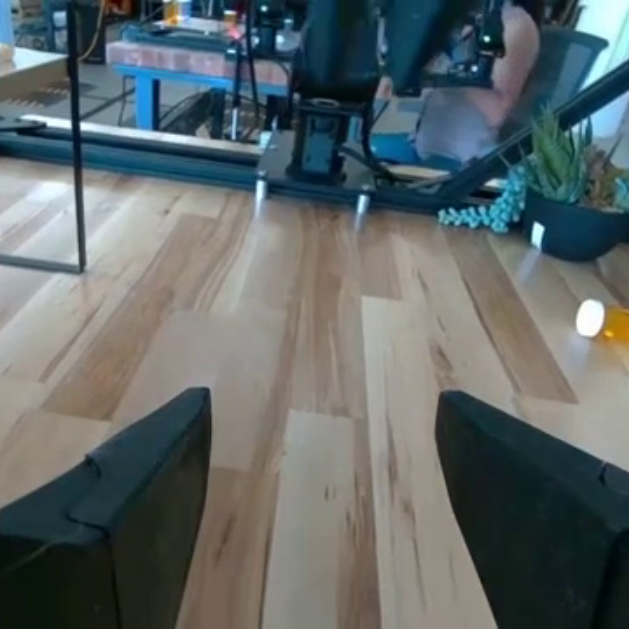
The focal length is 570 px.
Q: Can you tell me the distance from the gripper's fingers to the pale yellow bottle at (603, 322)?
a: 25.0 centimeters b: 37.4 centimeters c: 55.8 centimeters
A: b: 37.4 centimeters
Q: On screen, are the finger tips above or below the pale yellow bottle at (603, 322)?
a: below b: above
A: a: below
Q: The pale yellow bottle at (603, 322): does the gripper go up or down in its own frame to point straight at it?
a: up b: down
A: b: down
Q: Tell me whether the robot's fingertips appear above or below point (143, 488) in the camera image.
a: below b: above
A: b: above
